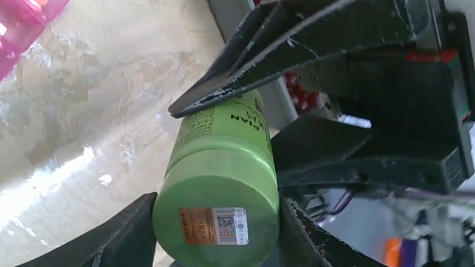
How far is it from the fingertips to the pink pill organiser at 4,10? Round it. around 19 cm
The green pill bottle: nearer than 0.8 cm to the end effector's fingertips? Write 1 for yes and 0 for no. 0
